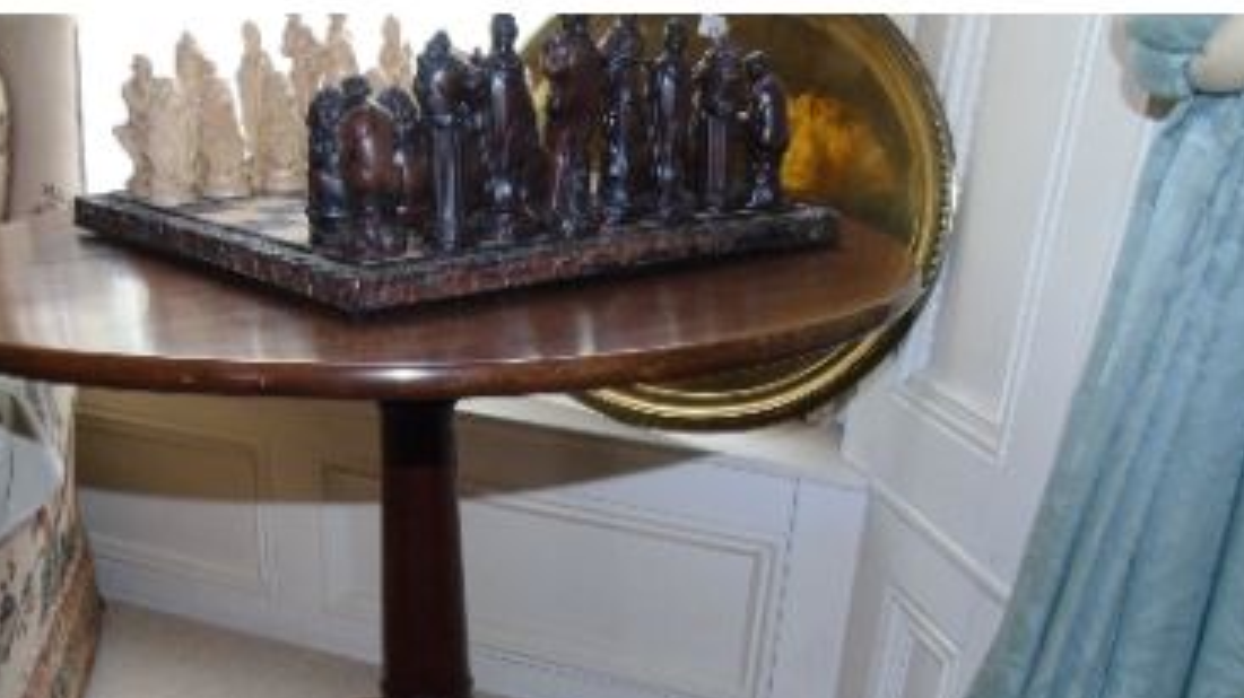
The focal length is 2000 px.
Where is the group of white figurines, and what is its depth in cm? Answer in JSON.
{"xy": [249, 127], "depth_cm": 167.2}
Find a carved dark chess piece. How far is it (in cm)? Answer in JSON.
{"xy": [510, 140], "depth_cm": 142.0}
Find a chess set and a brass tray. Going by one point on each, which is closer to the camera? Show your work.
Chess set: at (469, 171), depth ~ 141.6 cm
Brass tray: at (828, 167), depth ~ 185.2 cm
Compare the depths: 141.6 < 185.2
Answer: chess set
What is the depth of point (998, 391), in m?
1.697
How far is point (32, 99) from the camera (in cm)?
196.8
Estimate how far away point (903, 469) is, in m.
1.849
